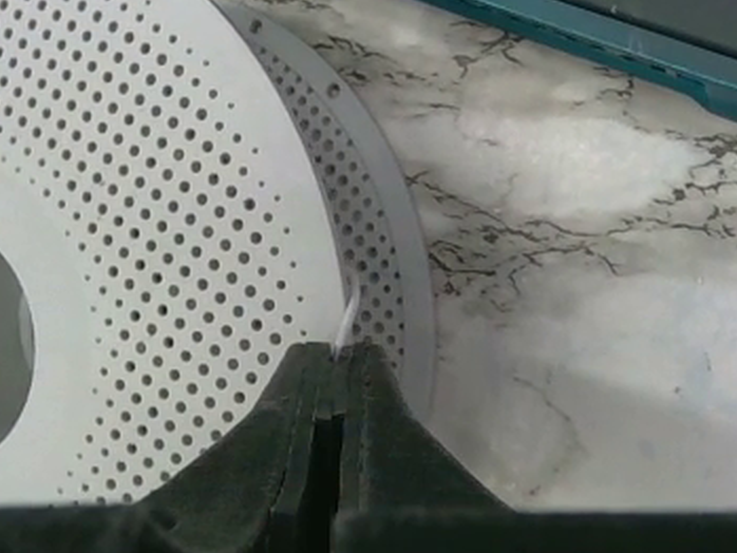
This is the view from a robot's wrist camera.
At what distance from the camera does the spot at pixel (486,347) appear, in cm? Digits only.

21

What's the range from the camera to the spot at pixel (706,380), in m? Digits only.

0.19

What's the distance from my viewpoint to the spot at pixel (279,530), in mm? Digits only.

70

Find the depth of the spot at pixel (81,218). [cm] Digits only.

17

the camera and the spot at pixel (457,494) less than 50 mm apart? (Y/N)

N

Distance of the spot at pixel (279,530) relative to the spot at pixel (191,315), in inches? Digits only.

4

